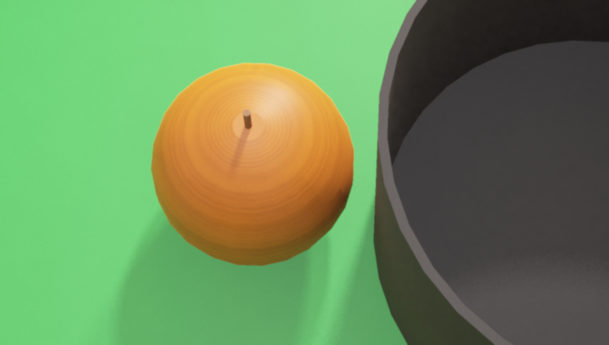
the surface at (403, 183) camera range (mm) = 467
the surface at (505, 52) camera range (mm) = 487
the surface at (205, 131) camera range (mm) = 410
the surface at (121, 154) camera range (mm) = 477
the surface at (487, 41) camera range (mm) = 469
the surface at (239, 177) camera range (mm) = 405
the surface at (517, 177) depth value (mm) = 467
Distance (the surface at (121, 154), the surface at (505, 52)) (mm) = 155
